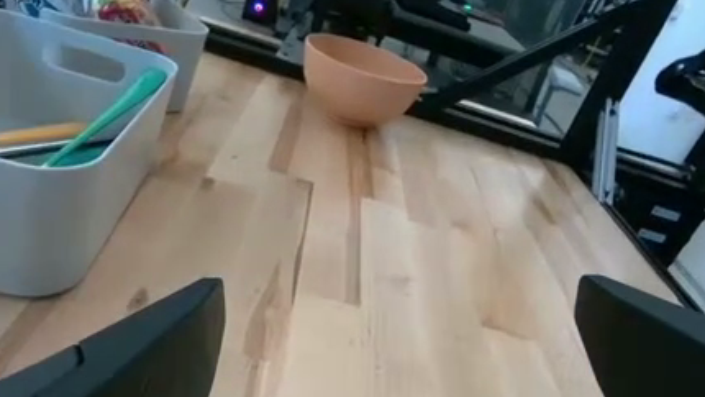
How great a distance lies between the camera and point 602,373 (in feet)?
0.316

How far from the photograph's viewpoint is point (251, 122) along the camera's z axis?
547 millimetres

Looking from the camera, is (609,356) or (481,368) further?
(481,368)

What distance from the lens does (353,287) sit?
0.358 metres

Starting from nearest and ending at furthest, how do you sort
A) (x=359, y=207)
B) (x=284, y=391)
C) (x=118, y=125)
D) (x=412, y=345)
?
(x=284, y=391) < (x=412, y=345) < (x=118, y=125) < (x=359, y=207)

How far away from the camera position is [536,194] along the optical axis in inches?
24.68

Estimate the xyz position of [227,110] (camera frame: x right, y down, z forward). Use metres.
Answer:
(-0.130, -0.091, 0.552)

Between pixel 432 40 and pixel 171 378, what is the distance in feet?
3.775

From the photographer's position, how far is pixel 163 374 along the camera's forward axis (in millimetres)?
80

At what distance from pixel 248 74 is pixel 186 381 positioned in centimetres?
62.3

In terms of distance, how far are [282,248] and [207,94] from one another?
0.274 metres

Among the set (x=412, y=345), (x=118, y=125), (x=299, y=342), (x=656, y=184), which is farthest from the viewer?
(x=656, y=184)

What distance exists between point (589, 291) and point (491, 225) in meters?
0.419

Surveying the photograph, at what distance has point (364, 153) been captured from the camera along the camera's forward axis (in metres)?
0.566

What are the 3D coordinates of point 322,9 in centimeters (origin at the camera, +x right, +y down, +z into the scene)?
(-3.9, -24.4, 68.5)

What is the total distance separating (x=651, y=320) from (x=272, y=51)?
0.697 m

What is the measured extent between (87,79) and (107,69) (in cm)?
1.6

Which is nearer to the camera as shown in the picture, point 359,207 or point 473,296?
point 473,296

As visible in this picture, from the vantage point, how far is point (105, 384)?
0.065 m

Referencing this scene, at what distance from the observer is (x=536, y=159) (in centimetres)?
74.7

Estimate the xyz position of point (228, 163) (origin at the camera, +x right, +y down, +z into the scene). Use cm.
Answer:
(-10.5, -3.0, 45.4)

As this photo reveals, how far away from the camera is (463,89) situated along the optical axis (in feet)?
2.386
